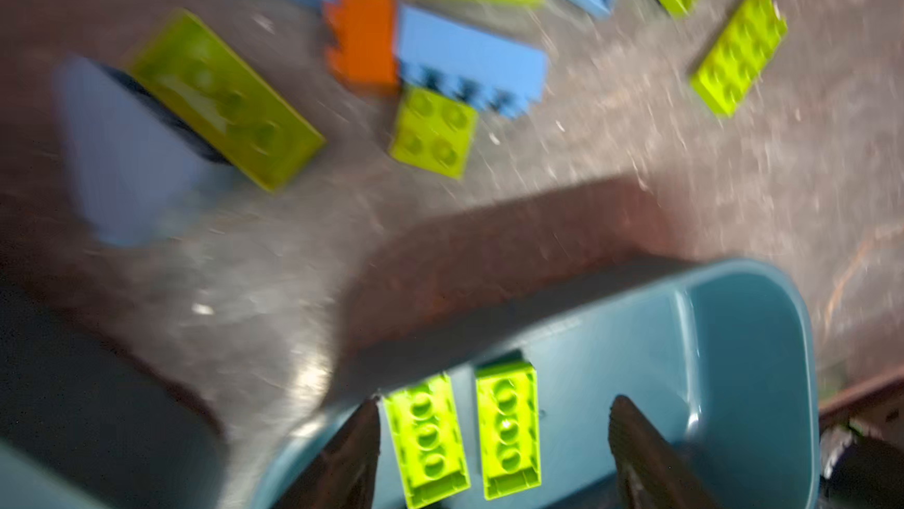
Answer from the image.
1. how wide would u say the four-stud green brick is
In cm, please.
Approx. 3.4 centimeters
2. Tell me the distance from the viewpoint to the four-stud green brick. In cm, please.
Approx. 15.8 centimeters
